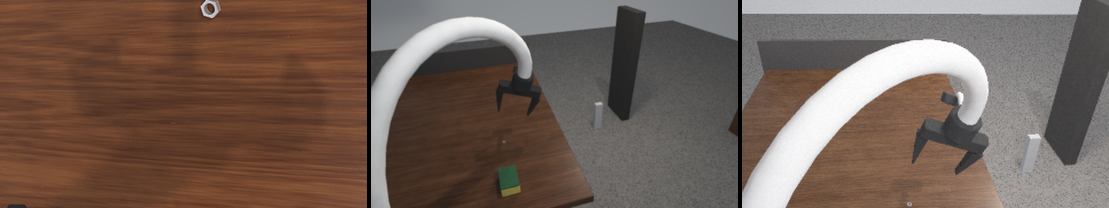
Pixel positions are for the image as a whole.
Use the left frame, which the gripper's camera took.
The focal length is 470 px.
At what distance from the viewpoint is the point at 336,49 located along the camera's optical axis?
255mm

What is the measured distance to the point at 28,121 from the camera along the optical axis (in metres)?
0.373

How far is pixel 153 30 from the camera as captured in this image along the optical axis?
0.298 m

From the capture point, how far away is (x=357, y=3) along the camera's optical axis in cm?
24.1

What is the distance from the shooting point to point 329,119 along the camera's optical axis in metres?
0.273

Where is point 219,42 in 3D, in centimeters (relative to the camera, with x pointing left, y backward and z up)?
(-2.2, -28.3, 3.7)

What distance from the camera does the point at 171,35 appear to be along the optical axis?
0.965 feet

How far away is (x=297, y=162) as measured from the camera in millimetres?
292

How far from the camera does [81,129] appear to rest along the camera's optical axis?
0.355 meters
